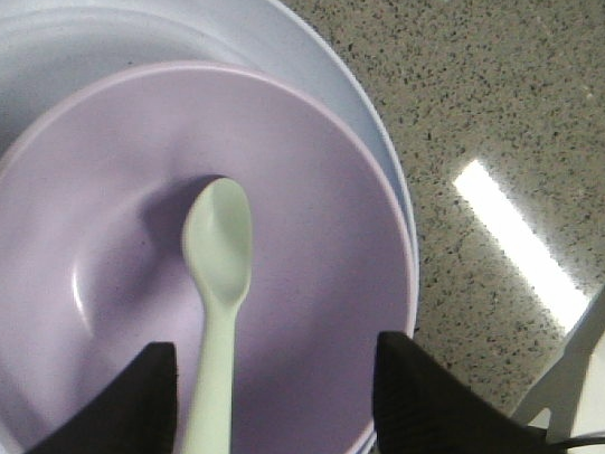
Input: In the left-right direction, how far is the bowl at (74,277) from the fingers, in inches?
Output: Something like 2.7 inches left.
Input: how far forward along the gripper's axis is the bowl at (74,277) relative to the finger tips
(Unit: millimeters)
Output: That'd be 74 millimeters.
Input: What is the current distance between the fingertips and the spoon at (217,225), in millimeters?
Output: Roughly 95 millimeters.
